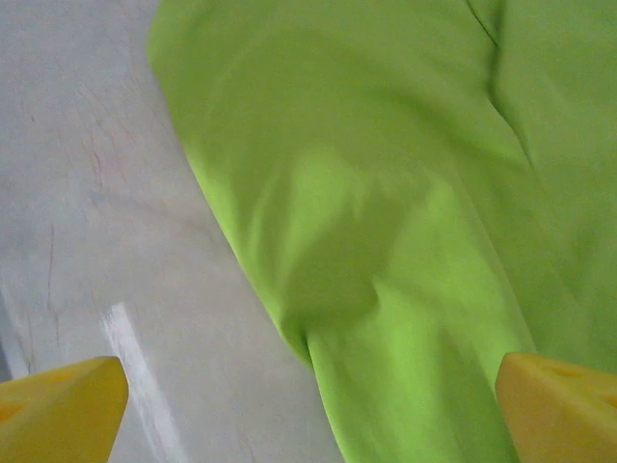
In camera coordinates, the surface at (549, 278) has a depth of 19.5 centimetres.
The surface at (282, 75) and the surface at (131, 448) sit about 23.0 centimetres from each other.
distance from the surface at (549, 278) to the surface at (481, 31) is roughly 17.5 centimetres
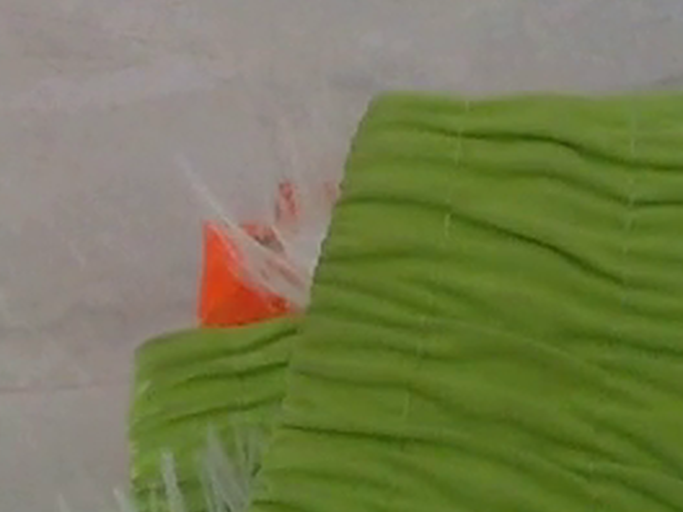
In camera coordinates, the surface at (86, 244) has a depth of 21.1 centimetres.
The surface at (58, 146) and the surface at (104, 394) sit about 6.7 centimetres from each other.
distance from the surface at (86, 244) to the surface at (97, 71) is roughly 5.4 centimetres
